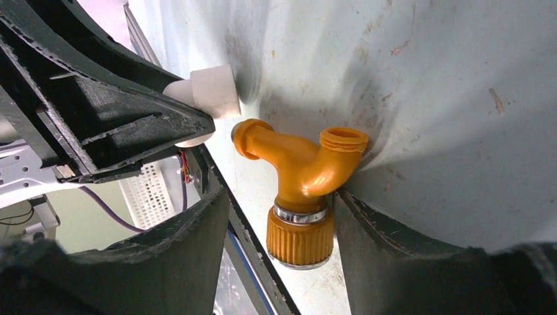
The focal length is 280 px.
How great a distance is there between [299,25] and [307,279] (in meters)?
0.183

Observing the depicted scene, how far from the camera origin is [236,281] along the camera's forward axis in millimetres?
422

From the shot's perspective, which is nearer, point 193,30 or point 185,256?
point 185,256

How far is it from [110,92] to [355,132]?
0.142 metres

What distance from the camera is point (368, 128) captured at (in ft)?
0.403

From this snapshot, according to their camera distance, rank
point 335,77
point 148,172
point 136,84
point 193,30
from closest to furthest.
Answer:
point 335,77 < point 136,84 < point 193,30 < point 148,172

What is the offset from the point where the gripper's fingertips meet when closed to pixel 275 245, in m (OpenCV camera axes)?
(-0.002, 0.029, 0.002)

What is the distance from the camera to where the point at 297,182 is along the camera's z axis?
0.455 feet

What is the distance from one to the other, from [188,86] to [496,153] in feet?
0.567

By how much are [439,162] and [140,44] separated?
560 mm

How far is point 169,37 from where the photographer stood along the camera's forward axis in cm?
34.7

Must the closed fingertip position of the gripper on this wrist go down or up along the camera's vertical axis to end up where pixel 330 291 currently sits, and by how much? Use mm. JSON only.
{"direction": "down", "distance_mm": 76}

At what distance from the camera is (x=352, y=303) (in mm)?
108

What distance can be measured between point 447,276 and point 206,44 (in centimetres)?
25.5

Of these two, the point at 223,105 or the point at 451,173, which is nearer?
the point at 451,173

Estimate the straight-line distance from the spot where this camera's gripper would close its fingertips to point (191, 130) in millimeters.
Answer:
82

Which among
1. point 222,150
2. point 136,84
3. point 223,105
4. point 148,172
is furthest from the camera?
point 148,172

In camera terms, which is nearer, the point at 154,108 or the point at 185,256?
the point at 185,256

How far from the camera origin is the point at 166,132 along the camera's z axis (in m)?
0.190

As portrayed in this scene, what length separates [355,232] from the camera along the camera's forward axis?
101 mm

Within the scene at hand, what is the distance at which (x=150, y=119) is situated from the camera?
0.180 m

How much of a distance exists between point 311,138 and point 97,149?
13.5cm

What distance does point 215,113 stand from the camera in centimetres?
19.5

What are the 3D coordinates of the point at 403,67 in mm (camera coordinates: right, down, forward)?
(44, -32, 100)

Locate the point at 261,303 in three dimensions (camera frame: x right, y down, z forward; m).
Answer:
(-0.023, 0.177, 0.342)

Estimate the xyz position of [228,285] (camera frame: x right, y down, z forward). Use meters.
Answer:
(-0.089, 0.219, 0.481)

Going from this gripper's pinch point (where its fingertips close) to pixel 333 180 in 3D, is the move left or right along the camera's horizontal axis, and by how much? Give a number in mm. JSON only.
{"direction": "right", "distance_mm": 24}
